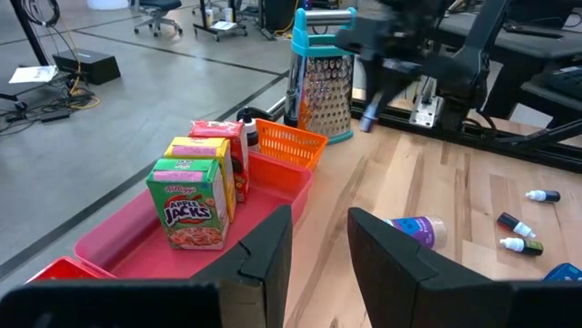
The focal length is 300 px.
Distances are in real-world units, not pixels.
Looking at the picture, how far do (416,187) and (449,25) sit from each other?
0.65 m

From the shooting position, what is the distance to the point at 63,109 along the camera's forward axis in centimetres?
239.6

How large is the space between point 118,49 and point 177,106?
1.88 m

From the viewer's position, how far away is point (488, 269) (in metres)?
0.39

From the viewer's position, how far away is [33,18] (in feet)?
7.68

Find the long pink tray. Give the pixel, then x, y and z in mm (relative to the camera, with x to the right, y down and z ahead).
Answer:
(145, 241), at (-203, 102, 400)

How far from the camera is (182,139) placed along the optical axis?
37.4 cm

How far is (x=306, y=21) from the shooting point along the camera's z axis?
19.45 inches

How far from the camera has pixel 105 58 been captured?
9.210ft

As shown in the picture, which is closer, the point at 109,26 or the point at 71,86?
the point at 71,86

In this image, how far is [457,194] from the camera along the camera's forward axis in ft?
1.65

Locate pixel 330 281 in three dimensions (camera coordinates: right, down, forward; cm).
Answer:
(4.6, 14.3, 36.8)

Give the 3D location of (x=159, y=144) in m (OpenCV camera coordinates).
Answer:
(-0.950, -0.161, 2.082)

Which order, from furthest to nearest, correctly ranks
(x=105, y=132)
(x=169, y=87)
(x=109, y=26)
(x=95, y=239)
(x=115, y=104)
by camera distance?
1. (x=109, y=26)
2. (x=169, y=87)
3. (x=115, y=104)
4. (x=105, y=132)
5. (x=95, y=239)

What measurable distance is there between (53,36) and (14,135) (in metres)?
2.22

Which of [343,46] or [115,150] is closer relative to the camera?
[343,46]

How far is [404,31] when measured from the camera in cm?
34.3

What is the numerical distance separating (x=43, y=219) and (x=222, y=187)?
171.2 cm
